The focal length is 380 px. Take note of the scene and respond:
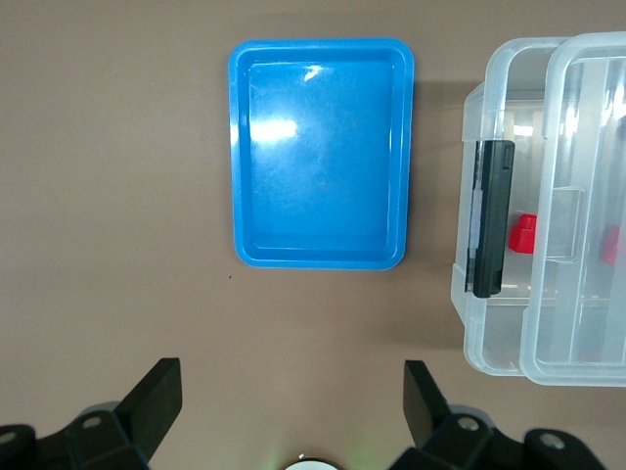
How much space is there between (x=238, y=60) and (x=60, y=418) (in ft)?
2.385

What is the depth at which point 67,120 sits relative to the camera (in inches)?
23.46

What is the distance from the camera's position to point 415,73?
551 mm

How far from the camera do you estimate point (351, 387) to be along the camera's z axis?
667mm

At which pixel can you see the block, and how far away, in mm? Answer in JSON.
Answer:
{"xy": [523, 233], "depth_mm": 556}

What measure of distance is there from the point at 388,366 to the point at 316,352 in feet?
0.419

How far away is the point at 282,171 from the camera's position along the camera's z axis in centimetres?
59.4

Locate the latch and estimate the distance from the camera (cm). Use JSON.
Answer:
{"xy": [492, 216], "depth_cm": 41.9}

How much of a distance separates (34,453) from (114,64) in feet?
2.031

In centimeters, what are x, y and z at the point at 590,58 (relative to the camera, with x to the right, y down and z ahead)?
(25.6, -16.9, 35.1)

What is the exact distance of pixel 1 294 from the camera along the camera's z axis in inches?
26.19

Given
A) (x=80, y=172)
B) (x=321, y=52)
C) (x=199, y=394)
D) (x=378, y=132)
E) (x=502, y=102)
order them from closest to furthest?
(x=502, y=102), (x=321, y=52), (x=378, y=132), (x=80, y=172), (x=199, y=394)

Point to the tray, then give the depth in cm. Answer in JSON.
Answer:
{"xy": [320, 156], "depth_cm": 58.6}

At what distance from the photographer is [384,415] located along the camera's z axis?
2.216 ft

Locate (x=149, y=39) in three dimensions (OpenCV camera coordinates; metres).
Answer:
(-0.250, -0.299, 0.564)

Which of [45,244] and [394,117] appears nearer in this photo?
[394,117]

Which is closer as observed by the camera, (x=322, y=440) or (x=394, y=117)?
(x=394, y=117)

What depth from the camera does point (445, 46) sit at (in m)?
0.542

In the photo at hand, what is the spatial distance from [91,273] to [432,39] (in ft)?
2.175

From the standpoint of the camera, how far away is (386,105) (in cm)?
56.5
